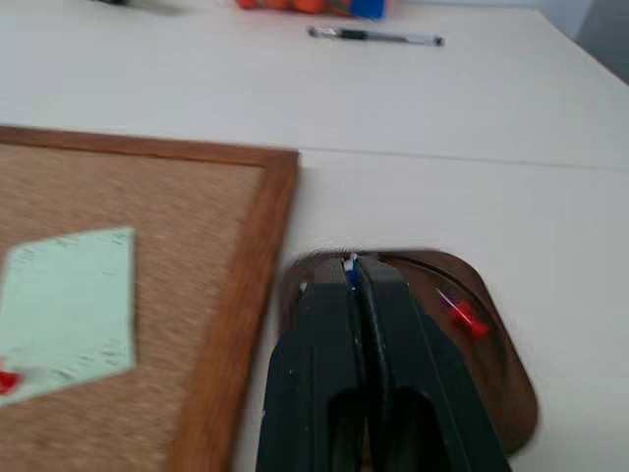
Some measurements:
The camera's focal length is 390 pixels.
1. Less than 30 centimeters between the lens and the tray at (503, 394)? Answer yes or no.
yes
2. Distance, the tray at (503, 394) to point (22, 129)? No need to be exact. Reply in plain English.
From the tray at (503, 394) to point (22, 129) it is 30 centimeters.
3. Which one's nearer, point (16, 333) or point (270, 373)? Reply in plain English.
Between point (16, 333) and point (270, 373), the lens is nearest to point (270, 373).
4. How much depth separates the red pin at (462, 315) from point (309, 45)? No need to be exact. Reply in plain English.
With the red pin at (462, 315) set to zero depth, point (309, 45) sits at 25 centimeters.
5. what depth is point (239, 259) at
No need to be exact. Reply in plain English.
The range from the camera to point (239, 259) is 17 centimeters.
